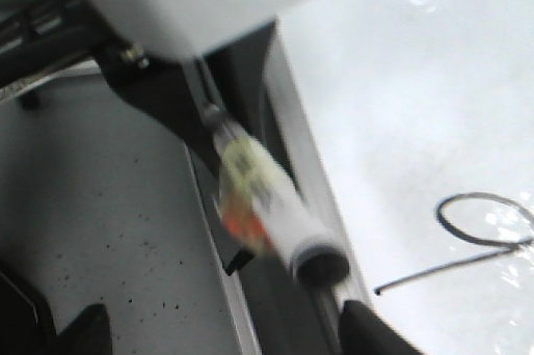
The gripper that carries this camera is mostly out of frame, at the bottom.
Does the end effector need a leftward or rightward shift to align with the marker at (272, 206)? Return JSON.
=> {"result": "right"}
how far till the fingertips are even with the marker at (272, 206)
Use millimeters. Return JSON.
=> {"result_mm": 43}
